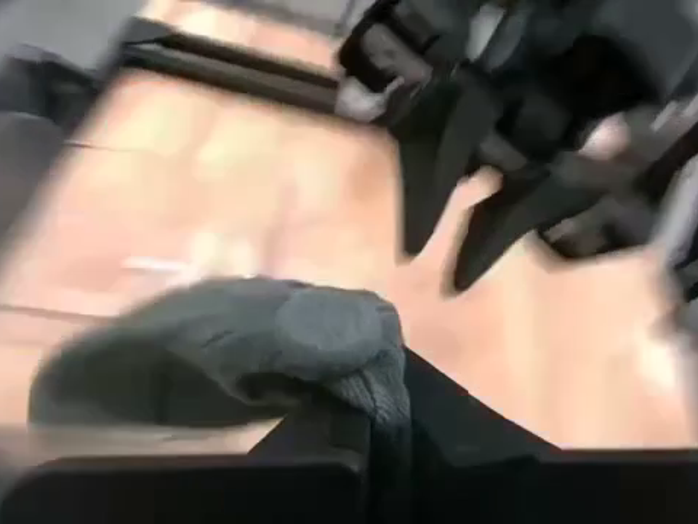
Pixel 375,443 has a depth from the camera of 0.070 m.
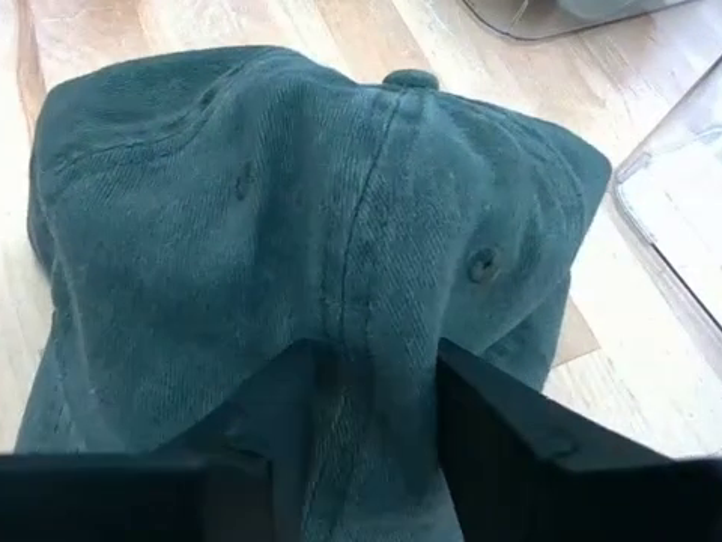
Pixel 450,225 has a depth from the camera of 0.089 m.
